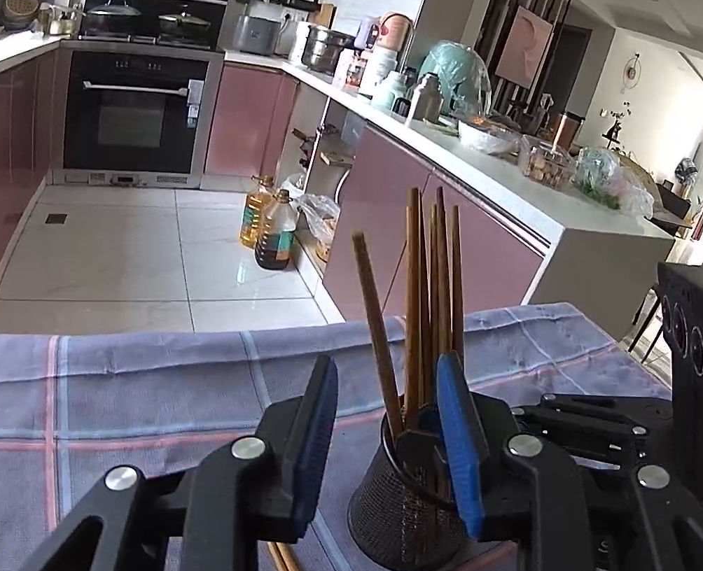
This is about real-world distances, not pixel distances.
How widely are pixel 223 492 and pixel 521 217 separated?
80.7cm

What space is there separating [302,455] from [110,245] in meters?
1.910

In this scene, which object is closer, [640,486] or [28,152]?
[640,486]

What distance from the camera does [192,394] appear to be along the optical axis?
30.8 cm

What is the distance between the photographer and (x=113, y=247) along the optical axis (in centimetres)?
167.0

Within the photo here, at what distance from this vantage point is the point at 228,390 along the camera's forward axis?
12.71 inches

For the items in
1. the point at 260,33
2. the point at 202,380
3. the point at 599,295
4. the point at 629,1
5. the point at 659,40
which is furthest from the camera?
the point at 659,40

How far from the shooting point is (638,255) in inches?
34.54

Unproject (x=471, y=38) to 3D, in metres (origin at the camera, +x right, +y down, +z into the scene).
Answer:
(0.958, -2.019, 3.018)

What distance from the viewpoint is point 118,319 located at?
4.427 feet

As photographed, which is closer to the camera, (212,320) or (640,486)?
(640,486)

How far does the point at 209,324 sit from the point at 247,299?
0.220 m

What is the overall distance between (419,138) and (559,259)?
0.512m

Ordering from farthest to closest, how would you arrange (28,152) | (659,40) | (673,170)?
(673,170), (659,40), (28,152)

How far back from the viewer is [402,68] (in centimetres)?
165.6

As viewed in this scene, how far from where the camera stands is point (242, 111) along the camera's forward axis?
216.1cm

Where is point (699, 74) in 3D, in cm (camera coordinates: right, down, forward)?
(453.6, -272.2, 375.9)

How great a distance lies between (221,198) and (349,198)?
1.147 m

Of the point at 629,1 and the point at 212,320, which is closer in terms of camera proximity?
the point at 212,320

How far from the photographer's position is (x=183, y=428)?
11.10 inches

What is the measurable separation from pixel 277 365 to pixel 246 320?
1243 millimetres

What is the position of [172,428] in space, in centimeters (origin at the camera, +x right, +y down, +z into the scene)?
(-12.9, 10.3, 27.9)

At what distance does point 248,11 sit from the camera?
7.398 feet
